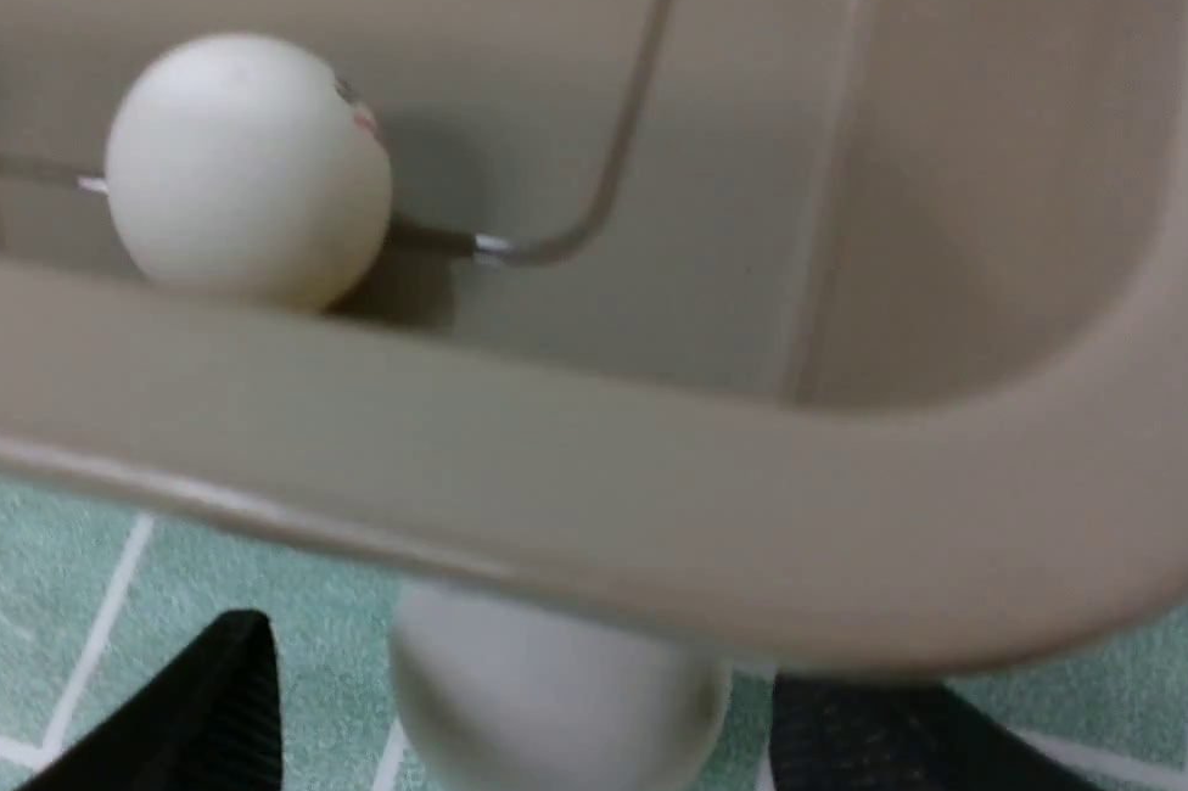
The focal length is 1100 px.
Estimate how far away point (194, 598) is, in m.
0.160
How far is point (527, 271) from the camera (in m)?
0.169
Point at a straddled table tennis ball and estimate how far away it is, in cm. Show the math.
Location: (247, 164)
Edge pixels: (107, 145), (391, 190)
Size in the image = √((391 − 107)² + (190 − 145)²) = 288 px
Physical size ≈ 3.8 cm
Distance = focal length × physical size ÷ size in the image = 1100 × 3.8 ÷ 288 = 14.5 cm
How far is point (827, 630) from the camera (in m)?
0.059
